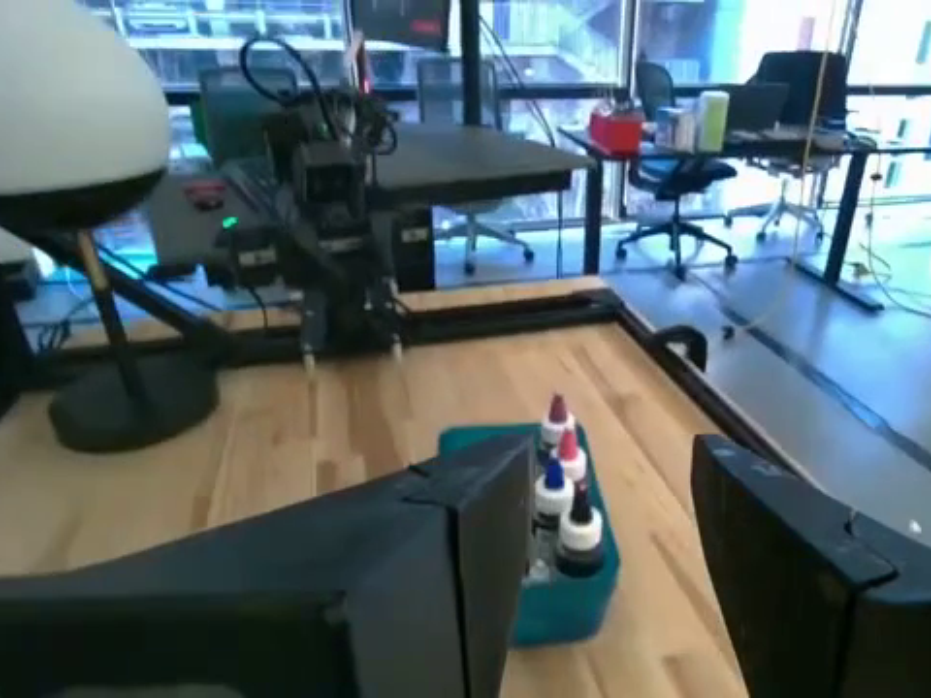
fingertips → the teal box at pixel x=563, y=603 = 34 cm
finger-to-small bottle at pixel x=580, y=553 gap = 32 cm
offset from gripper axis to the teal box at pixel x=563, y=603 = left: 1 cm and down: 24 cm
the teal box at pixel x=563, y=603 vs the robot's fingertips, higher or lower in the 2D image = lower
